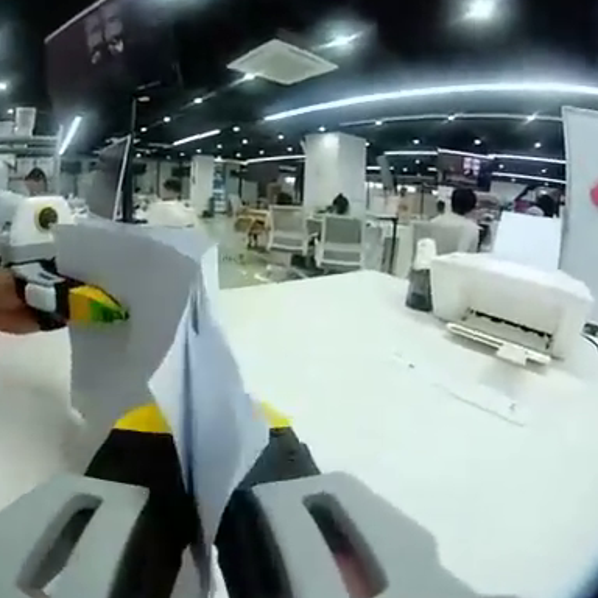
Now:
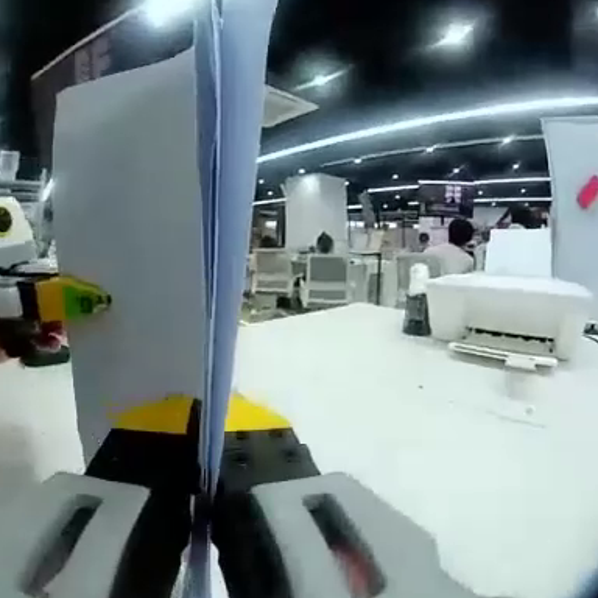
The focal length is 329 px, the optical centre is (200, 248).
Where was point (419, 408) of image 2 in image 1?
[405, 388]
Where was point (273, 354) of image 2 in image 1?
[274, 318]
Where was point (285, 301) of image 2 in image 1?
[300, 259]
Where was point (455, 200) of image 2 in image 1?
[473, 172]
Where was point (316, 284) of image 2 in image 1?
[331, 244]
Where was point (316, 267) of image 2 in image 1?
[332, 227]
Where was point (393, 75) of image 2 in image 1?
[415, 42]
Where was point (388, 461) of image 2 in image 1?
[364, 439]
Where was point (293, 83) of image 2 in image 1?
[314, 42]
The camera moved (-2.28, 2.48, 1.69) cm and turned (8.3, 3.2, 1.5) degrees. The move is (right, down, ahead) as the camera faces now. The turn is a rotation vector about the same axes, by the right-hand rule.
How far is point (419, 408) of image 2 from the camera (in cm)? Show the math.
Match in image 1: (405, 388)
Lens distortion: too large to triangulate
Estimated depth ~ 33.6 cm
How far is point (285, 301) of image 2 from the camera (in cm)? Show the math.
Match in image 1: (300, 259)
Lens distortion: small
With the camera's turn undone = (300, 259) rotated by (-8.3, -3.2, -1.5) degrees = (282, 304)
Shift in x = 282 - 285 = -3 px, too small to triangulate
Estimated depth ~ 372.1 cm
